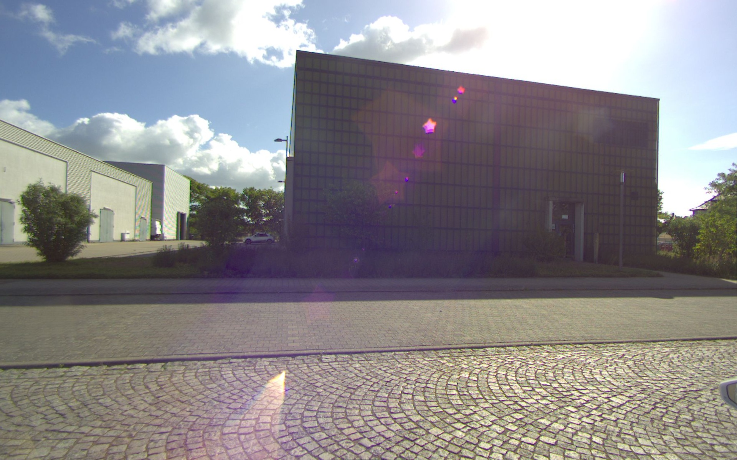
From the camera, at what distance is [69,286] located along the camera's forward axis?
8099mm

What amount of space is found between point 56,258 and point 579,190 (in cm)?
2588

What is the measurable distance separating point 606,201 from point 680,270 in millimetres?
8790

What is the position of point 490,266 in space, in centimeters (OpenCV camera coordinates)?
(437, 121, 1385)

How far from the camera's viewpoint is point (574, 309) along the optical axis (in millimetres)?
7418

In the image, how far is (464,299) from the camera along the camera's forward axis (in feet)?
26.7

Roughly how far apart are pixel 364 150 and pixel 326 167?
87.4 inches

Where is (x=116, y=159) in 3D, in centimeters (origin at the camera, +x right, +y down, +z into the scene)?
(-4106, -1136, 6093)

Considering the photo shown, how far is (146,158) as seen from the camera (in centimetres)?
6181

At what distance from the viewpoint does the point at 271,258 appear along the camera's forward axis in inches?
478

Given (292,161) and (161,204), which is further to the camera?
(161,204)

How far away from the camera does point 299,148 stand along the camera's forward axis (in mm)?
19084

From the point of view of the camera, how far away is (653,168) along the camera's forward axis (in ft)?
79.7

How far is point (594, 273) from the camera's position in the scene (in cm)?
1359

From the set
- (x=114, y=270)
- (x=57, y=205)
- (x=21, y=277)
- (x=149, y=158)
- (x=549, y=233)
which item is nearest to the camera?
(x=21, y=277)

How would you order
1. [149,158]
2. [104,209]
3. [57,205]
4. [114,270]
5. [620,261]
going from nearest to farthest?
1. [114,270]
2. [57,205]
3. [620,261]
4. [104,209]
5. [149,158]

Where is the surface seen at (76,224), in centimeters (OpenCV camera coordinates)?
(-1101, -28, 1412)

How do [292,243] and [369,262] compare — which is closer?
[369,262]

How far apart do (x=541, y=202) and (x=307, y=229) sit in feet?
45.3

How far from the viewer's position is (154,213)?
190 feet

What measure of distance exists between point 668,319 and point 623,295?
2.49m

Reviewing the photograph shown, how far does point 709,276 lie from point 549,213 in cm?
894
